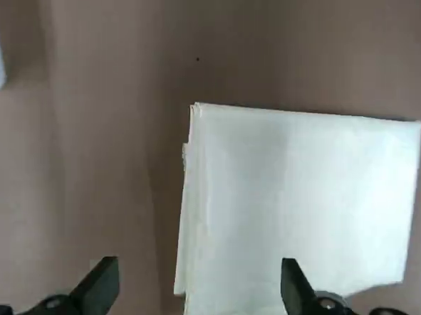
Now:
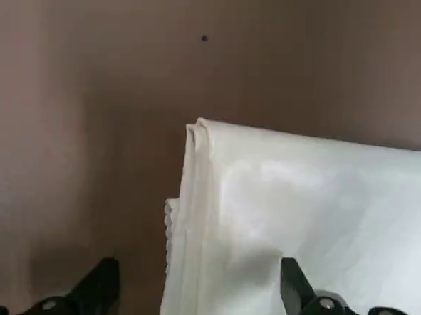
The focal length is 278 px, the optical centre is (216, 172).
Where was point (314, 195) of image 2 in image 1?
[263, 142]
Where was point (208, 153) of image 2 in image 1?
[203, 121]
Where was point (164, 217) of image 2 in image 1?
[182, 154]
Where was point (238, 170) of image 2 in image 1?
[219, 129]
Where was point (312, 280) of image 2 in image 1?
[265, 190]
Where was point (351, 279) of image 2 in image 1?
[290, 190]
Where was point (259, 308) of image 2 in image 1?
[235, 202]
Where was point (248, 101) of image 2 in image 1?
[225, 92]
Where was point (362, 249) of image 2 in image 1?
[296, 173]
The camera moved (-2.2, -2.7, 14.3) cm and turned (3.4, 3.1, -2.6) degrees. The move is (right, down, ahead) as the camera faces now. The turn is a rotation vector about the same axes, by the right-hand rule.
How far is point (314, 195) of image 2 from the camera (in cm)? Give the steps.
In image 1: (263, 142)
Lens distortion: small
Corrected for the turn = (263, 142) rotated by (-3.4, -3.1, 2.6) degrees = (248, 161)
Parallax in x = 248 - 314 = -66 px
Pixels from centre = 248 - 216 = 32 px
Depth = (focal length · move right - pixels from centre · move ahead) / parallax = (278 · (-2.2) - 32 · 14.3) / (-66) = (-611.6 - 457.6) / (-66) = -1069.2 / (-66) = 16.2 cm
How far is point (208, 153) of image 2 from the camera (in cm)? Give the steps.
In image 1: (203, 121)
Lens distortion: small
Corrected for the turn = (203, 121) rotated by (-3.4, -3.1, 2.6) degrees = (190, 137)
Parallax in x = 190 - 208 = -18 px
Pixels from centre = 190 - 216 = -26 px
Depth = (focal length · move right - pixels from centre · move ahead) / parallax = (278 · (-2.2) - (-26) · 14.3) / (-18) = (-611.6 - (-371.8)) / (-18) = -239.8 / (-18) = 13.3 cm
